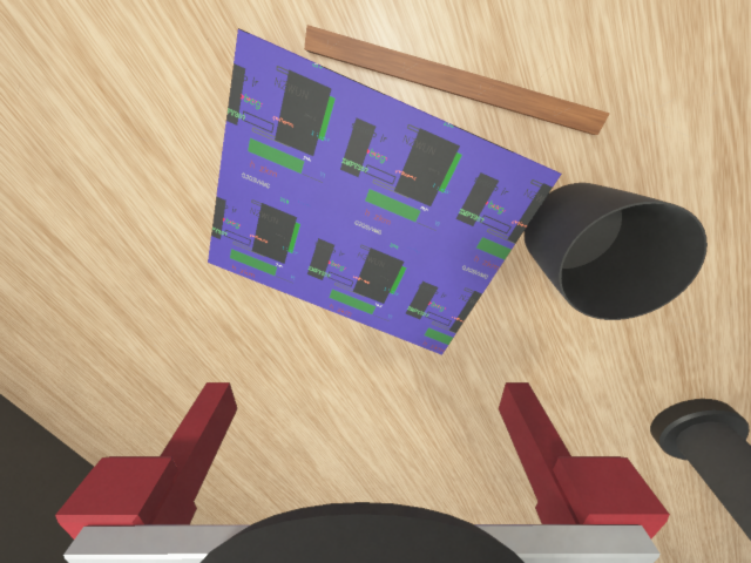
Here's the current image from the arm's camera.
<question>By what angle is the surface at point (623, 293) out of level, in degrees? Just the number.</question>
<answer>89</answer>
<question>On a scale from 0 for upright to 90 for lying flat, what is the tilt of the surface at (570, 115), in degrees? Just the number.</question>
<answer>90</answer>
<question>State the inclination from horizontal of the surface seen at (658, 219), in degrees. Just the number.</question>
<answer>89</answer>
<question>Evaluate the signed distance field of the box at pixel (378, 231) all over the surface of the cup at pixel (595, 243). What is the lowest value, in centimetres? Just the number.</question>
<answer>1.3</answer>
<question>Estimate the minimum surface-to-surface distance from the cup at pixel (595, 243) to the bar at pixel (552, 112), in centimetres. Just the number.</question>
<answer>3.8</answer>
